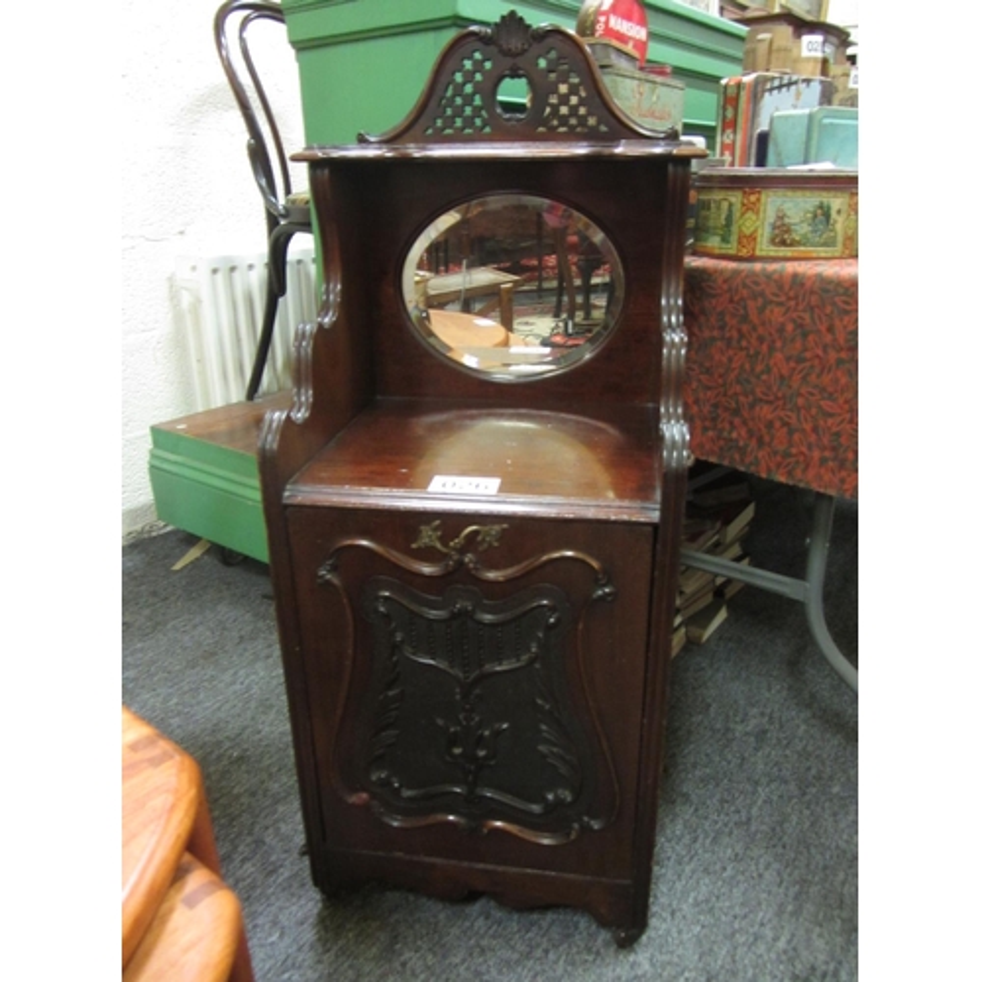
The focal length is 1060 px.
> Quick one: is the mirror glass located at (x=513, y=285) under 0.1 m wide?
nope
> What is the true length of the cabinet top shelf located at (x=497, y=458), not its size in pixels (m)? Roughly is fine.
about 0.4 m
